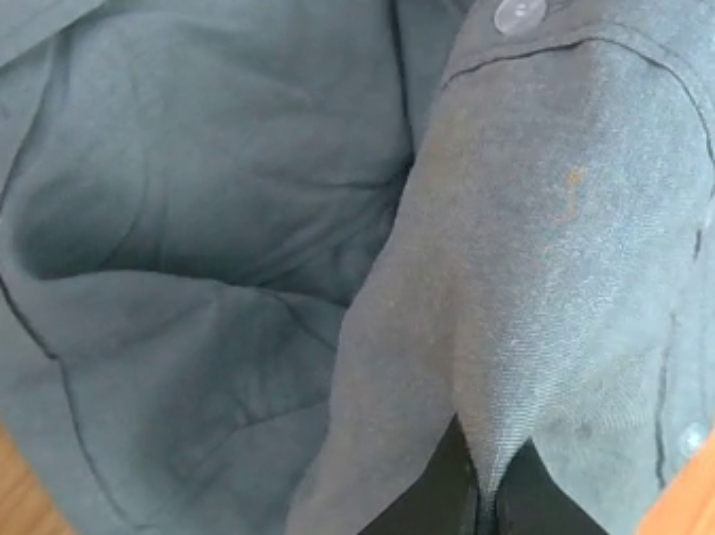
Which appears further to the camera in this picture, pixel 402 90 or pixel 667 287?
pixel 402 90

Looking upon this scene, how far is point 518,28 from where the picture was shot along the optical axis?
170mm

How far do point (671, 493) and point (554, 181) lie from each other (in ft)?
0.87

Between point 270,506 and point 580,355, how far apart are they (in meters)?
0.14

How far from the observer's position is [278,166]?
0.876 ft

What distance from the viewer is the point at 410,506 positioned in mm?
100

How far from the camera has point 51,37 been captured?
23.9 centimetres

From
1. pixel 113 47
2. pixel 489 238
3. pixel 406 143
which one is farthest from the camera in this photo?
pixel 406 143

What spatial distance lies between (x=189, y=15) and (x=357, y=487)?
164 millimetres

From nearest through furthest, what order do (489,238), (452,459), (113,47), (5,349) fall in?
(452,459), (489,238), (5,349), (113,47)

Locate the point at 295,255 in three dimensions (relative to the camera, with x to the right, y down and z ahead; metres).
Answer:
(-0.018, -0.003, 0.270)

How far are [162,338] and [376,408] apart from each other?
109 mm

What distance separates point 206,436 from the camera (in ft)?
0.81

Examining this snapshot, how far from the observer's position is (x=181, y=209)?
0.25 m

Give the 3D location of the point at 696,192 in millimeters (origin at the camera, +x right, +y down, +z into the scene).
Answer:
(68, -15, 159)

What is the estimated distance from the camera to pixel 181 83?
258 millimetres

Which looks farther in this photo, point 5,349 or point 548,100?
point 5,349

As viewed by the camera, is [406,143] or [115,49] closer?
[115,49]

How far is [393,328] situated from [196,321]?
4.26 inches

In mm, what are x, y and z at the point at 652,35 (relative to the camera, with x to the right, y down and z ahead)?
(58, -46, 159)

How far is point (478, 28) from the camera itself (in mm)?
179

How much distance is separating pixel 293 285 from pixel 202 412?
0.05 m

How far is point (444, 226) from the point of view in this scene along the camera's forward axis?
14.7 centimetres
